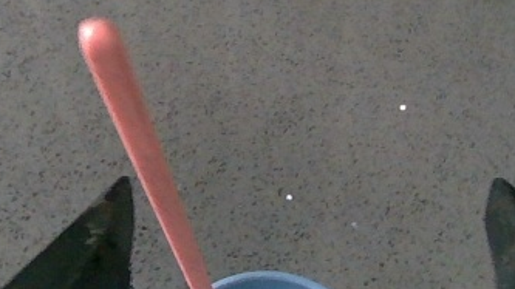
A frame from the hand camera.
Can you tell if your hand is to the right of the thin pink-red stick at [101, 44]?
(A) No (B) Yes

B

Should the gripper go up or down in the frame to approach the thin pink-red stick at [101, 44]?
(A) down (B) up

B

